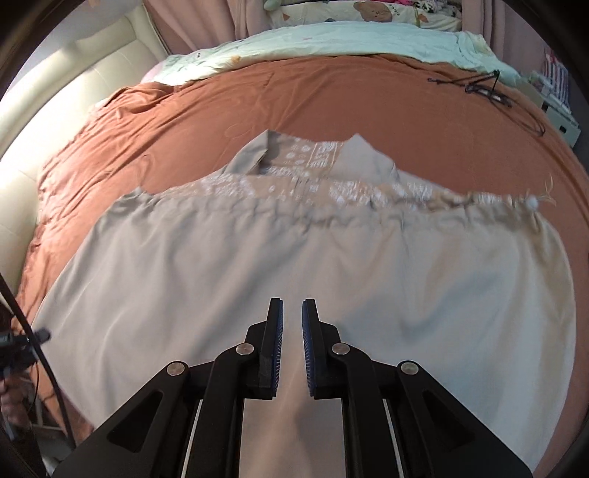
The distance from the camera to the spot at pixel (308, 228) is 9.4 in.
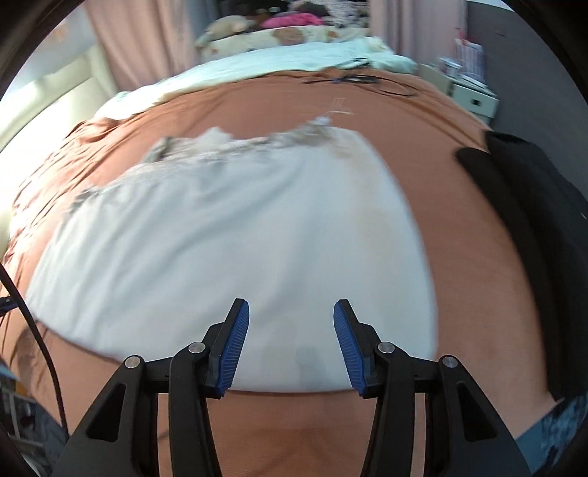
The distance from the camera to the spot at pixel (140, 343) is 5.6 in.
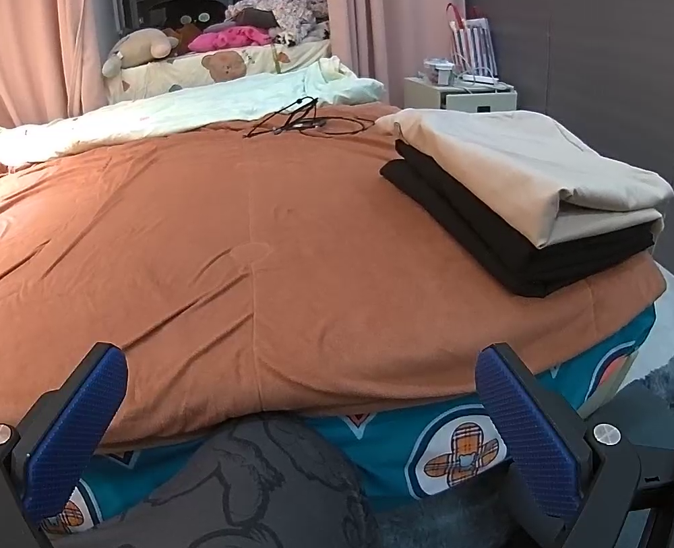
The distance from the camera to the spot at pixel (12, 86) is 43.1 in.
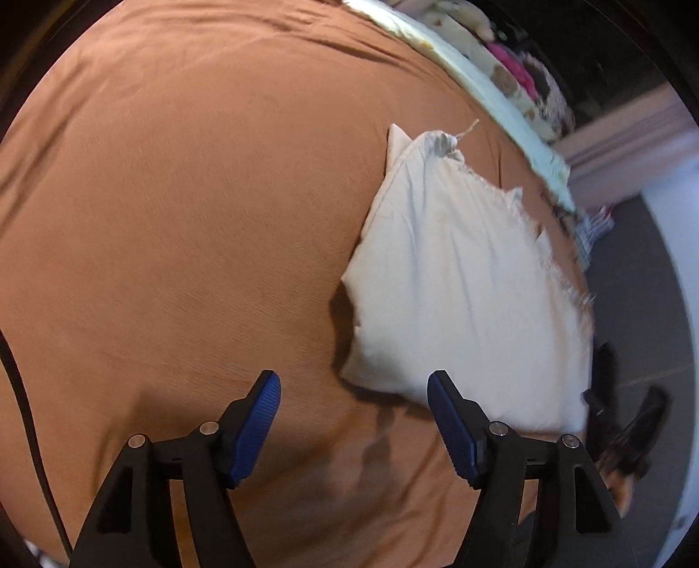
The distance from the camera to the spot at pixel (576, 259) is 28.6 in.
